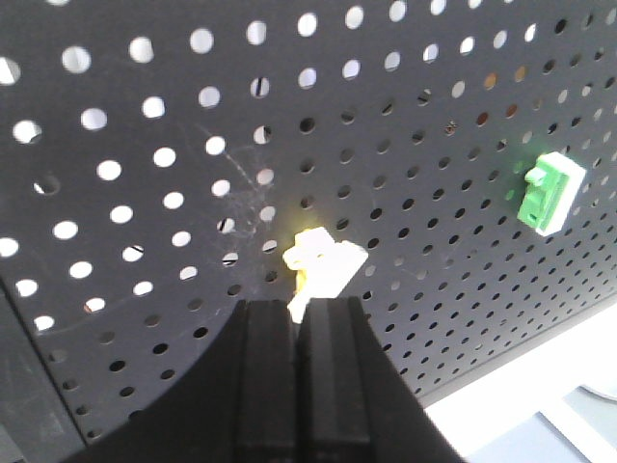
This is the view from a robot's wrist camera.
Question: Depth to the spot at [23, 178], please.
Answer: The camera is 13.5 centimetres from the spot at [23, 178].

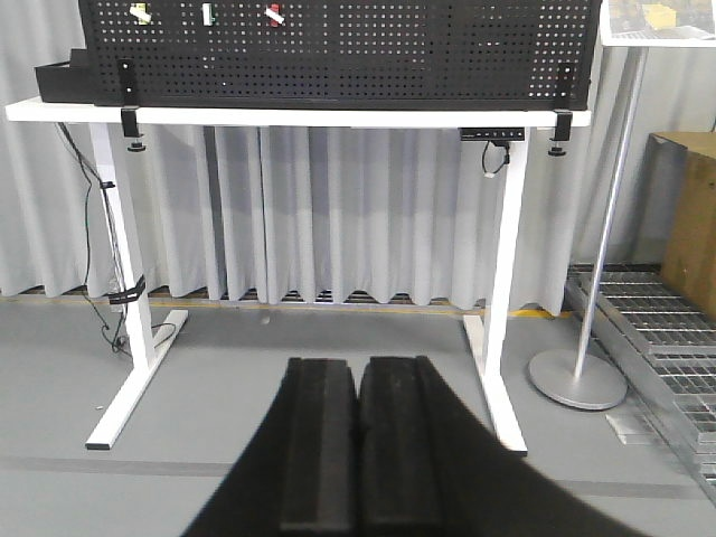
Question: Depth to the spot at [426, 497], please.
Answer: The camera is 7.5 centimetres from the spot at [426, 497].

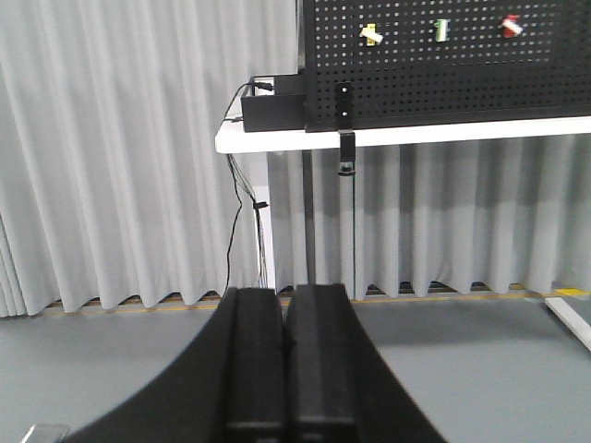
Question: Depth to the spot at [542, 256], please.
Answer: The camera is 175.7 centimetres from the spot at [542, 256].

